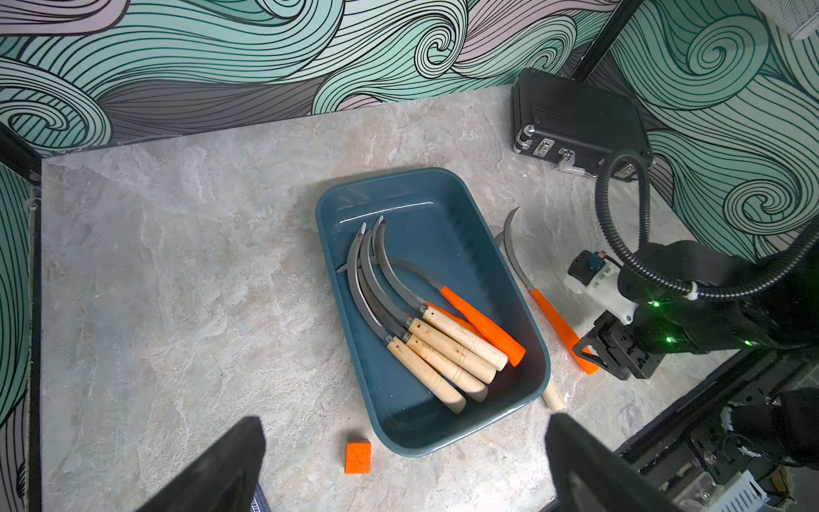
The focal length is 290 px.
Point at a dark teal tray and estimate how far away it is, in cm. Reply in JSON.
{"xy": [439, 235], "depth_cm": 50.2}
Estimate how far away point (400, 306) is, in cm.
44.6
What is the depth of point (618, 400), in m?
0.443
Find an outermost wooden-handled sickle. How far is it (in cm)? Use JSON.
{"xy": [410, 359], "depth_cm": 40.6}
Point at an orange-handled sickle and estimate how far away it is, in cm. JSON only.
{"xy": [570, 338], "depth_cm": 46.0}
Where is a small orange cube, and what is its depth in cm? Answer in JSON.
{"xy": [359, 450], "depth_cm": 33.8}
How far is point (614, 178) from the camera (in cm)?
63.8
